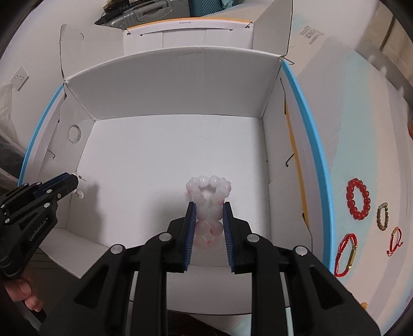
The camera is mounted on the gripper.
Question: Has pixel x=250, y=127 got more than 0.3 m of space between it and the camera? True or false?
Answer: False.

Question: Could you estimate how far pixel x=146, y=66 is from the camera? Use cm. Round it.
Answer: Looks like 16 cm.

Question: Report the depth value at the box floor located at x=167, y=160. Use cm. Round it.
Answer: Roughly 22 cm.

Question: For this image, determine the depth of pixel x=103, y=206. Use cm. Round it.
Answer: The depth is 19 cm.

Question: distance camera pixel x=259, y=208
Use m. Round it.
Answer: 0.19 m from the camera.

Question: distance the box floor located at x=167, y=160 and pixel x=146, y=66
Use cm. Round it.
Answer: I get 14 cm.

